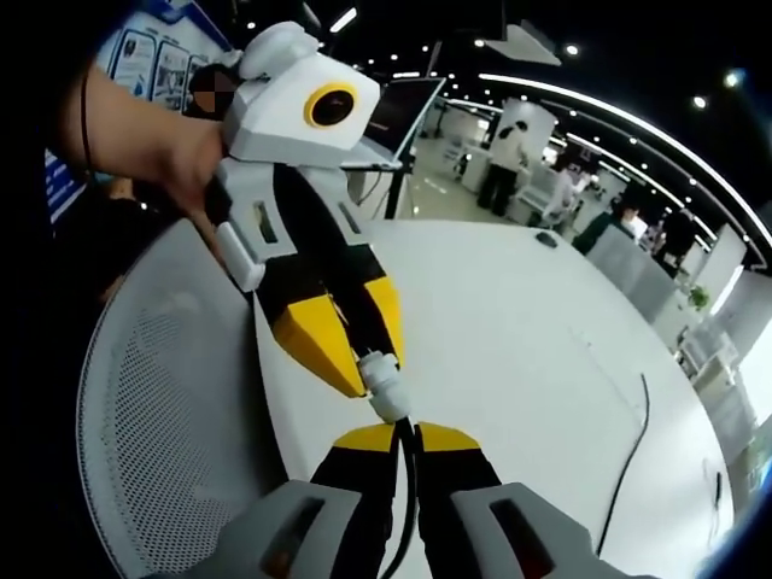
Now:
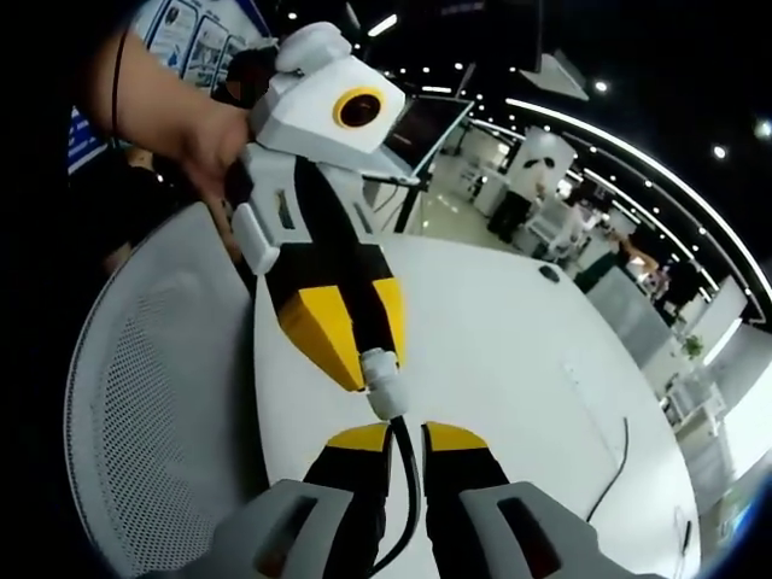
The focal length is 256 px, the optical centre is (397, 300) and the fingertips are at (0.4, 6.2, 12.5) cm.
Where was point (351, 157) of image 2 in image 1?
[330, 156]
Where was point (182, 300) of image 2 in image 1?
[180, 320]
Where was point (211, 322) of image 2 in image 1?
[212, 337]
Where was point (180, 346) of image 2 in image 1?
[184, 365]
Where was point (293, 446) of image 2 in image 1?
[309, 441]
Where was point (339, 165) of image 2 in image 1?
[319, 166]
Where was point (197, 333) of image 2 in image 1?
[199, 349]
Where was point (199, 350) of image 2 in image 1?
[204, 365]
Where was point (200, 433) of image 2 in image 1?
[215, 444]
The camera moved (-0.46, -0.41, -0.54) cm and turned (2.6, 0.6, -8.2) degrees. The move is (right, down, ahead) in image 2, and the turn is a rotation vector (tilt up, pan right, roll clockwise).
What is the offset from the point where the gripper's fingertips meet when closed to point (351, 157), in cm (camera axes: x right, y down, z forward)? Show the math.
In image 1: (330, 156)
Lens distortion: too large to triangulate
Estimated depth ≈ 14.6 cm
Right of the camera ≈ -3.0 cm
Down from the camera ≈ -9.3 cm
Offset = (right, down, depth) - fingertips = (-3.0, -9.3, 14.6) - (0.4, 6.2, 12.5) = (-3.4, -15.5, 2.1) cm
Between the fingers? no
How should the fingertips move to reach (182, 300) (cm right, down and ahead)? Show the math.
In image 1: (180, 320)
Lens distortion: too large to triangulate
Estimated depth ≈ 19.9 cm
Right of the camera ≈ -22.7 cm
Down from the camera ≈ 0.1 cm
Offset = (right, down, depth) - fingertips = (-22.7, 0.1, 19.9) - (0.4, 6.2, 12.5) = (-23.1, -6.1, 7.4) cm
Between the fingers? no
